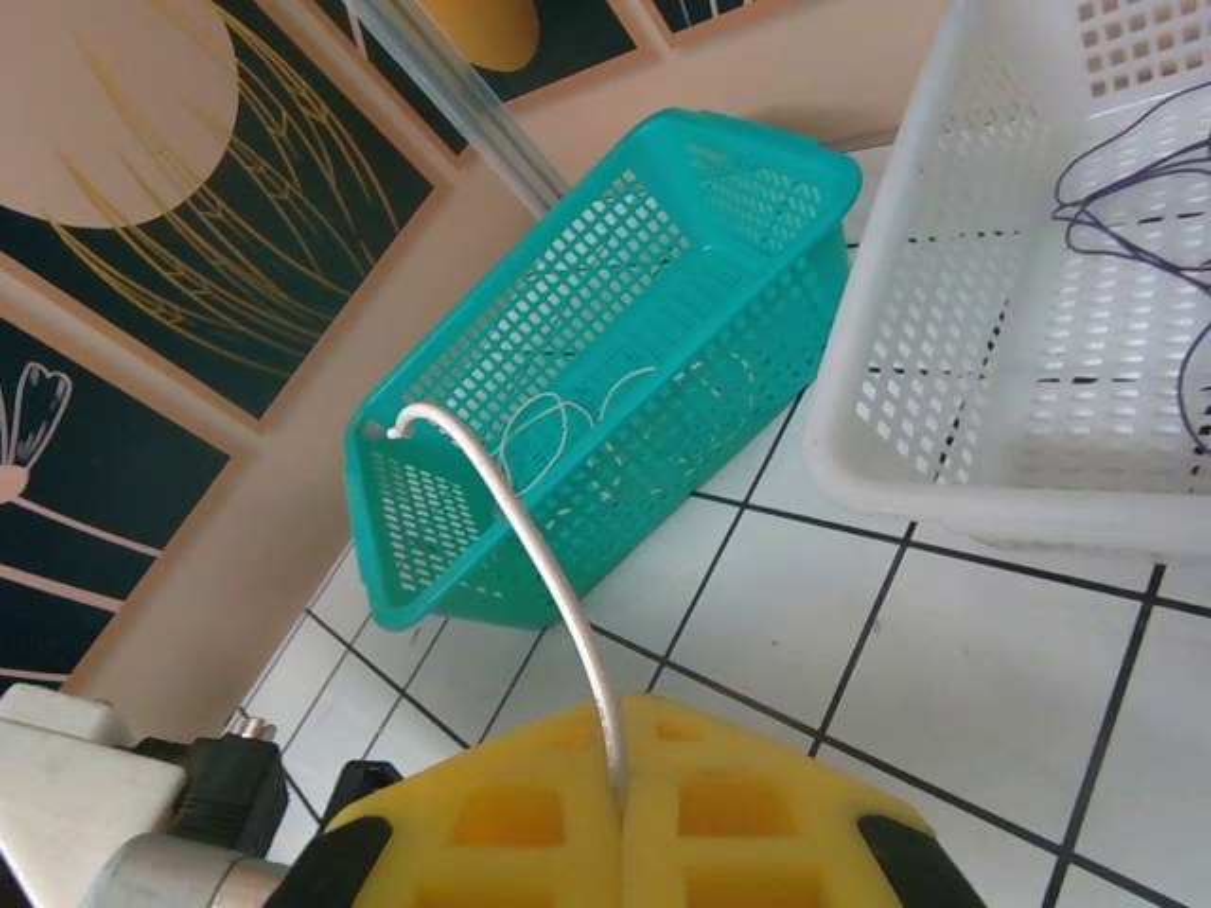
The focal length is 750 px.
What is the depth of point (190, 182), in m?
0.656
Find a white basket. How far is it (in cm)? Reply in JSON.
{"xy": [994, 396], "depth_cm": 36.1}
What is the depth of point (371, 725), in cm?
53.2
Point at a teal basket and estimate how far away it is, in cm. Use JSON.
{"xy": [666, 303], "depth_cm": 58.5}
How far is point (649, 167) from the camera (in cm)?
55.9
